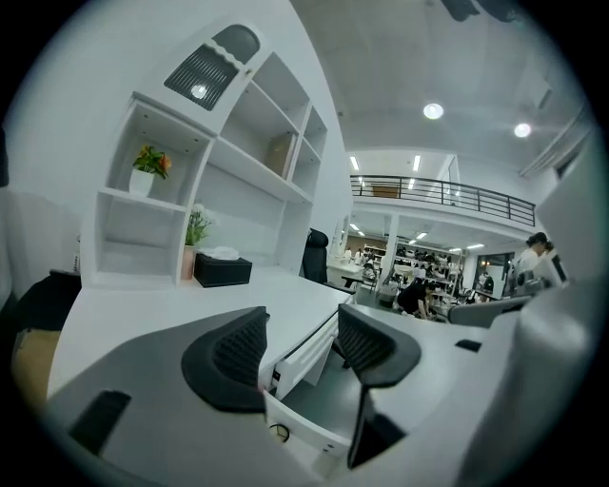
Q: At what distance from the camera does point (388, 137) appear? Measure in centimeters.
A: 335.1 cm
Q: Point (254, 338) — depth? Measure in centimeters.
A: 7.8 cm
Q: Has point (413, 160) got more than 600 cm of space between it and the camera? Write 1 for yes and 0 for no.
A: 0
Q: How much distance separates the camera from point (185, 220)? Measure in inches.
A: 13.9 in
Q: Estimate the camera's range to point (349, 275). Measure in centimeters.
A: 170.5 cm
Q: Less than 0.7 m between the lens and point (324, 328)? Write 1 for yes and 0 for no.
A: 1
